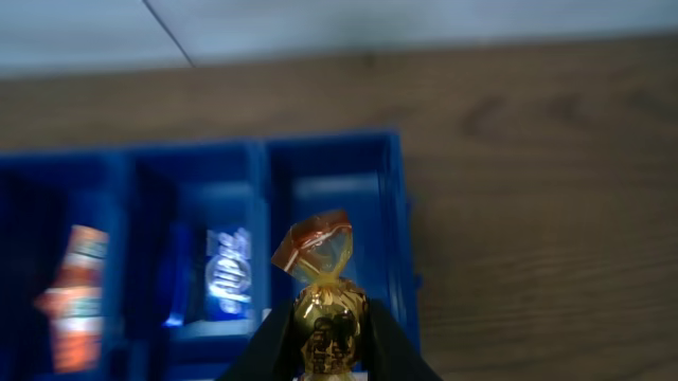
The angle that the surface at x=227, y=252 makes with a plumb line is 79°.
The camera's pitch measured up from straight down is 16°.
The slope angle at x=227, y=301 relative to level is 17°.
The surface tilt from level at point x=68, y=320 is 11°.
